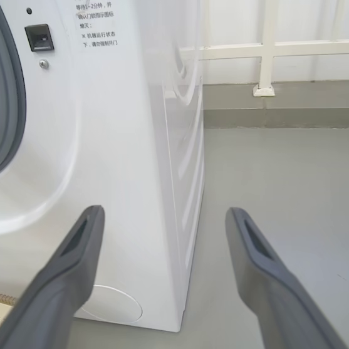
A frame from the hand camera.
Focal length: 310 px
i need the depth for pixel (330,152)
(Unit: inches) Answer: 33.6in
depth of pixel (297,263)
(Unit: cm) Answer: 58.1cm
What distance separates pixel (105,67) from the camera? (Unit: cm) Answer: 23.9cm
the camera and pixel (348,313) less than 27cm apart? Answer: Nope
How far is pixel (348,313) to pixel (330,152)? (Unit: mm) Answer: 472mm
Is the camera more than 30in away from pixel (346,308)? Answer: Nope
